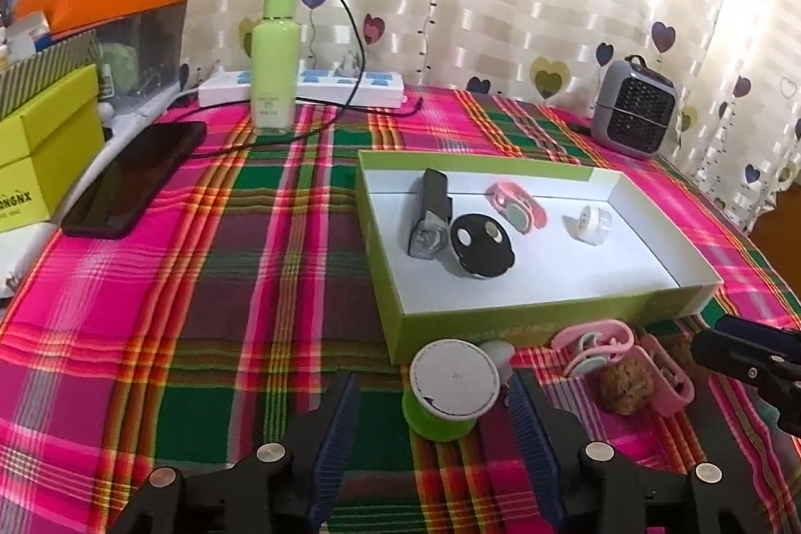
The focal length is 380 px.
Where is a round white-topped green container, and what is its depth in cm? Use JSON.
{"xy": [452, 378], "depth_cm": 13.8}
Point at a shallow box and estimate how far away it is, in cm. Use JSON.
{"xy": [648, 275], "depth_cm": 26.4}
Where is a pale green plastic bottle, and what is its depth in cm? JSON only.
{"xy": [277, 35], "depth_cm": 25.8}
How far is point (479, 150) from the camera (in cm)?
35.2
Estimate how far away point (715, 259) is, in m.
0.317
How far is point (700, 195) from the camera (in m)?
0.455
